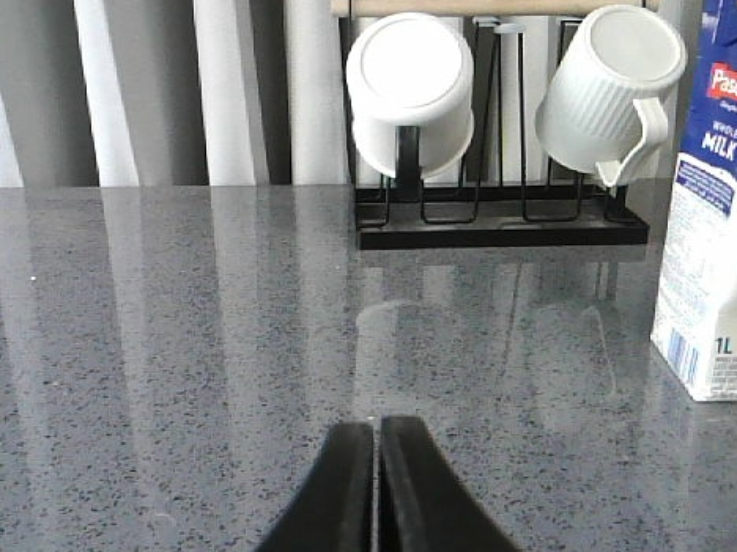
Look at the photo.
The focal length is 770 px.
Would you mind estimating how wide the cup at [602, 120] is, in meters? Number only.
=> 0.083
